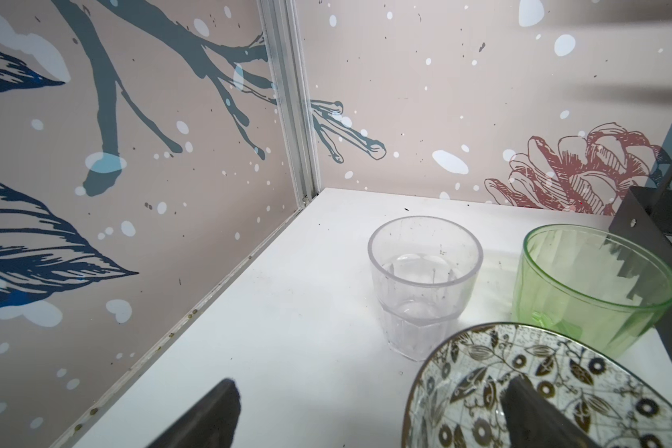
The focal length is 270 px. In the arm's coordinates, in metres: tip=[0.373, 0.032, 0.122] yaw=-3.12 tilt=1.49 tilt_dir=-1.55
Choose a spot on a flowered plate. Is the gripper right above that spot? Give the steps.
Flowered plate: at (454, 426)
Where the gripper would land: below the image
Error right in the image ≈ 0.042 m
Error up in the image ≈ 0.015 m
Image right, in the arm's axes = (cos(yaw), sin(yaw)) = (cos(-3.12), sin(-3.12)) = (-1.000, -0.022)
Image up, in the arm's axes = (-sin(yaw), cos(yaw)) = (0.022, -1.000)
Move = error right × image right + error up × image up = 0.042 × (-1.000, -0.022) + 0.015 × (0.022, -1.000) = (-0.042, -0.016) m
Target = tip + move = (0.373, 0.032) + (-0.042, -0.016) = (0.331, 0.016) m
Length of the move = √((-0.042)² + (-0.016)²) = 0.045 m
Lined up (within 0.02 m)? 0.045 ≥ 0.02, so no
